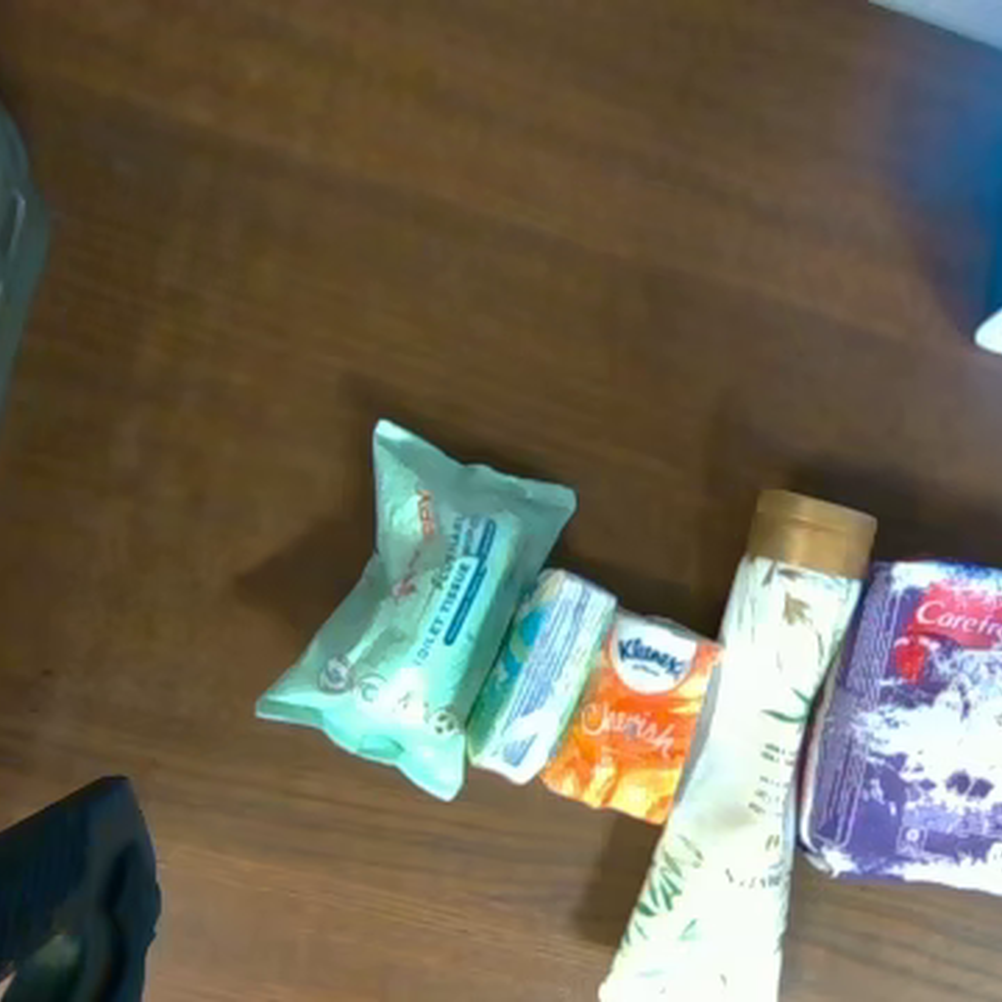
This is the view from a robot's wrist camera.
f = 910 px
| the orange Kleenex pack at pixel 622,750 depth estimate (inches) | 14 |
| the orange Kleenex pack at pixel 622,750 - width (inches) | 2 |
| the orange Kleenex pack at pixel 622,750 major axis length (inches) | 3 |
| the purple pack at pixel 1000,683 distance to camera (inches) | 13 |
